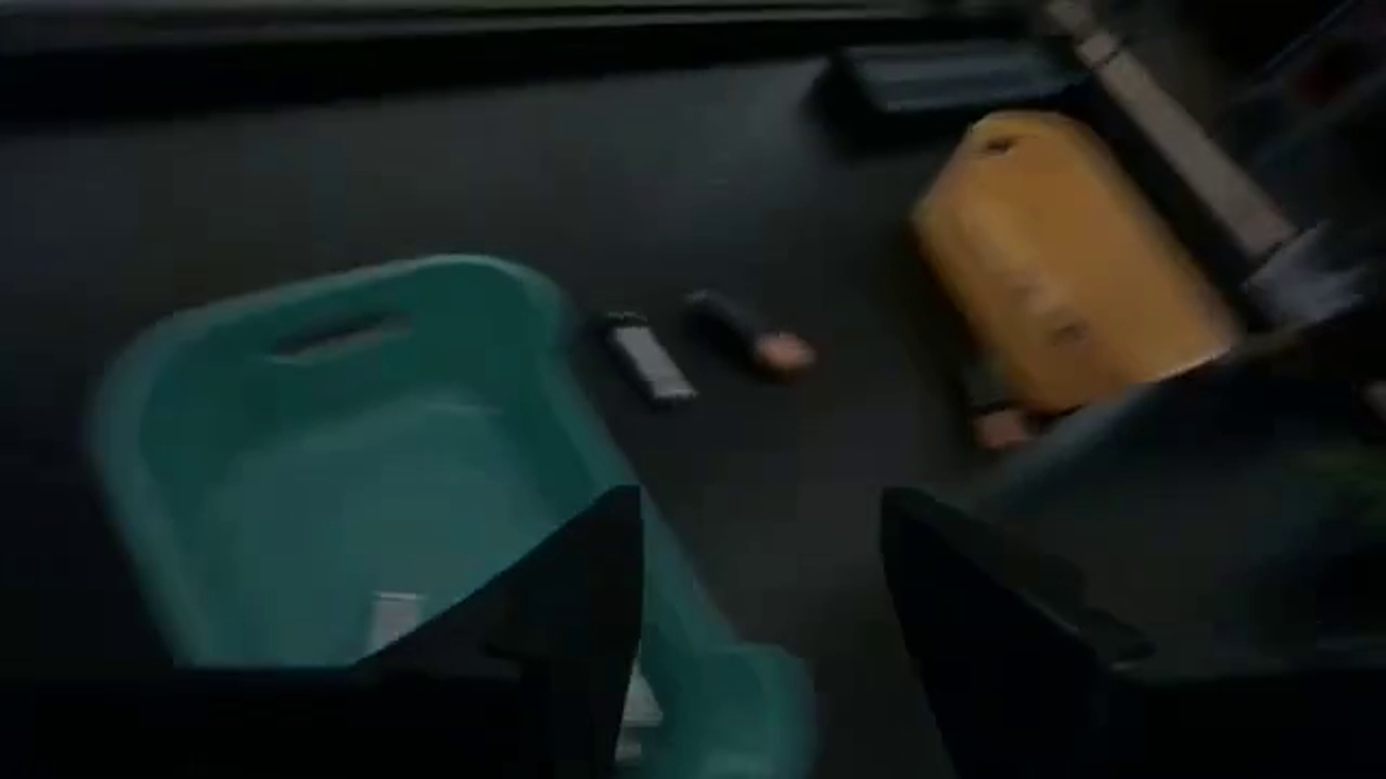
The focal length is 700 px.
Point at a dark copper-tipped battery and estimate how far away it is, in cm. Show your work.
Location: (772, 349)
Opposite edges: (687, 302), (805, 369)
Size in pixels = √((805 - 687)² + (369 - 302)²) = 136 px
Physical size ≈ 5.7 cm
Distance = focal length · physical size / size in pixels = 700 · 5.7 / 136 = 29.3 cm
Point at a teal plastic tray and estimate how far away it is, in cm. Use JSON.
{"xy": [354, 444], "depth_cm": 20.9}
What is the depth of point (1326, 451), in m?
0.47
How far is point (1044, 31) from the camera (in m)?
0.59
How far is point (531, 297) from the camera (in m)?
0.20
